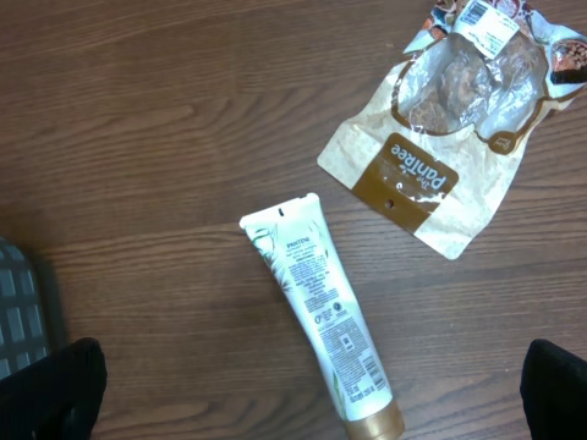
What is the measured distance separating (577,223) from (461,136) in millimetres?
132

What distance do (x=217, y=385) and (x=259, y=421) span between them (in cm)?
5.1

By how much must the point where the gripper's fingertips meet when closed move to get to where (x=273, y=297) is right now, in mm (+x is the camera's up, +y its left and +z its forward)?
(-38, 21, 276)

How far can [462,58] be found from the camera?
340 millimetres

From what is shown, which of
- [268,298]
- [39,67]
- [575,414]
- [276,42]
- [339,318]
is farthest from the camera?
[39,67]

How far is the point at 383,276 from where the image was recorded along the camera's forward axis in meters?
0.360

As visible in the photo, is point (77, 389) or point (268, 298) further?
point (268, 298)

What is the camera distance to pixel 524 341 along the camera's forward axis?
340mm

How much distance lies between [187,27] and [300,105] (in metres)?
0.146

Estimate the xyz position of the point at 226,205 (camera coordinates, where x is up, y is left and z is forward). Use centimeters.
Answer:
(1.3, 6.4, 38.5)

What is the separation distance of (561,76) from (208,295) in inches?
14.68

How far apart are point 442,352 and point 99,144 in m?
0.387

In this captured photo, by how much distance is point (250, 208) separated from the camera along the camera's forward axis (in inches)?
15.05

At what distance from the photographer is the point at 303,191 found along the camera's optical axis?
37.7 centimetres

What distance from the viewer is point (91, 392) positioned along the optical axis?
0.092 metres

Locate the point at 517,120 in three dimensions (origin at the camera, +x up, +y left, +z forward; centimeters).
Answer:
(8.7, -19.5, 33.6)

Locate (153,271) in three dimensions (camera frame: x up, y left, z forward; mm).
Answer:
(-50, 135, 388)

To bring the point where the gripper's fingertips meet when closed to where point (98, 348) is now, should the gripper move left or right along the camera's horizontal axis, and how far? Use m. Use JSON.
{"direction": "left", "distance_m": 0.049}

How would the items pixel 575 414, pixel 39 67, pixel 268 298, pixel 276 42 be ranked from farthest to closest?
pixel 39 67 > pixel 276 42 > pixel 268 298 > pixel 575 414

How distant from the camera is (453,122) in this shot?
34.1 cm

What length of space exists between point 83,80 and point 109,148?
0.265 ft

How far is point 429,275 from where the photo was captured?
13.98 inches

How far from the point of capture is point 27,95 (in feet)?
1.394

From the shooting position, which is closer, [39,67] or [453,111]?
[453,111]

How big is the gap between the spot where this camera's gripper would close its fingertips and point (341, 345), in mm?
234

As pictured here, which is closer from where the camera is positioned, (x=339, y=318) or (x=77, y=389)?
(x=77, y=389)

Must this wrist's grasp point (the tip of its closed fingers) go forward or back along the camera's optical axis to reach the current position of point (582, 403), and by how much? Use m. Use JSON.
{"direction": "back", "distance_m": 0.028}
